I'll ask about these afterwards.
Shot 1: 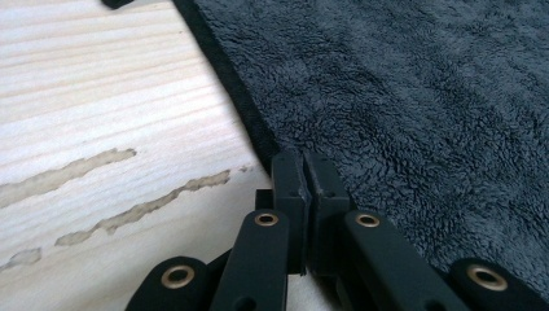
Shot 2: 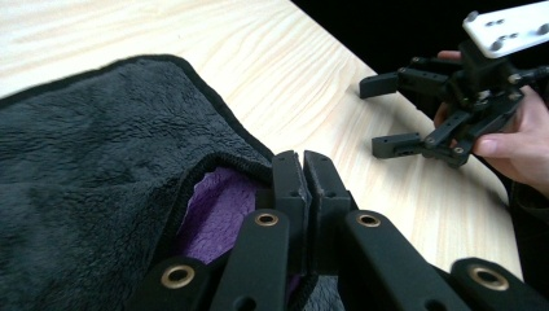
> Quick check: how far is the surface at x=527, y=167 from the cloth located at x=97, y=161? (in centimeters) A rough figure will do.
34 centimeters
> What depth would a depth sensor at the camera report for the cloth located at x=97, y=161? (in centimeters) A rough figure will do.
15 centimeters
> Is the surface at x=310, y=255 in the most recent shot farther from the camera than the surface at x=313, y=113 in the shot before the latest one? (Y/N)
N
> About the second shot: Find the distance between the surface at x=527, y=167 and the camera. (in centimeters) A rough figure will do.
25 centimeters
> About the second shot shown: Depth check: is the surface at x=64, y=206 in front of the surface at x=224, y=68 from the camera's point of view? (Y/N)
Y
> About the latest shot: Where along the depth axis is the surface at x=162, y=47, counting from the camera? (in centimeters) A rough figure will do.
22 centimeters
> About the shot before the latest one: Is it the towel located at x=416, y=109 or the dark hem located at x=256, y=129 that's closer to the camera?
the dark hem
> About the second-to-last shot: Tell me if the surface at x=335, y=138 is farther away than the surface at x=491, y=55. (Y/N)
N
